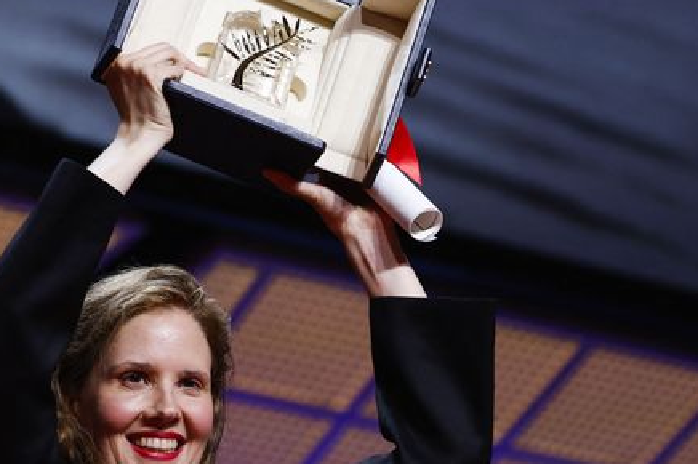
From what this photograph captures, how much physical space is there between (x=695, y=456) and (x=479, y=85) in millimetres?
1276

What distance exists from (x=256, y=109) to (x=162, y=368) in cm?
38

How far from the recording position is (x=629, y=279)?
30.0 ft

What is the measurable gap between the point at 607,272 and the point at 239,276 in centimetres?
103

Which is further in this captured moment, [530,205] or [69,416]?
[530,205]

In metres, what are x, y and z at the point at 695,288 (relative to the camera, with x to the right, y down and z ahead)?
(0.85, 0.14, 9.28)

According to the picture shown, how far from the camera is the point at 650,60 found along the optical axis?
9613 mm

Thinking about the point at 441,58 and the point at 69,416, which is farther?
the point at 441,58

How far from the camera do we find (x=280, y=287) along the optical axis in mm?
8623

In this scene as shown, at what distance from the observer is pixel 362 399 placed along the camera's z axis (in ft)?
30.2

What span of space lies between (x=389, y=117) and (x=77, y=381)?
45 cm

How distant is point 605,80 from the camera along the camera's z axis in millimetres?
9507

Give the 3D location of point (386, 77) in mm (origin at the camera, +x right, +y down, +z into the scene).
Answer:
(43, -178, 4339)

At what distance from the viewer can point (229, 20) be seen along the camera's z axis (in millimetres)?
4344

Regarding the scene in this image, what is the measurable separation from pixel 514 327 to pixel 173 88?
518cm

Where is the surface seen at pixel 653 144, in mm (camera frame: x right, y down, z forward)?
(763, -218, 9460)

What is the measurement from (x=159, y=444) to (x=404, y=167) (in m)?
0.56

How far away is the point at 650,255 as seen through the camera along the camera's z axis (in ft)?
30.3

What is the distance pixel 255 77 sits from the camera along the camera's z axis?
426cm

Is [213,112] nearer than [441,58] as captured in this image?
Yes

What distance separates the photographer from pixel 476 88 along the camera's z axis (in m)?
9.09
